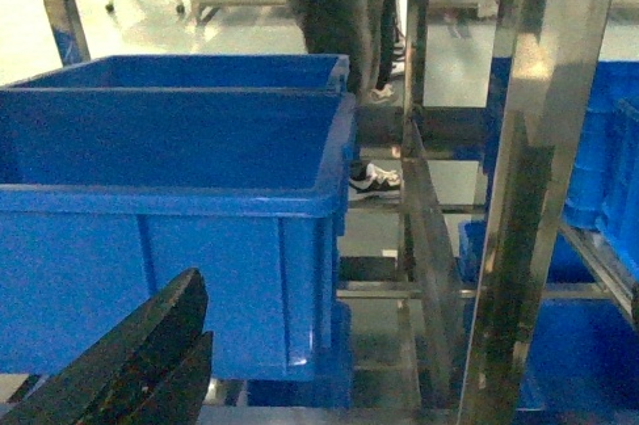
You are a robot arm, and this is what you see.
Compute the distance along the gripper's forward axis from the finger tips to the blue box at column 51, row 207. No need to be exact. That'd be 22 cm.
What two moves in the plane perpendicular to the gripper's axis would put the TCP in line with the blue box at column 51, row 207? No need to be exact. Shift 23 cm left and 14 cm down.
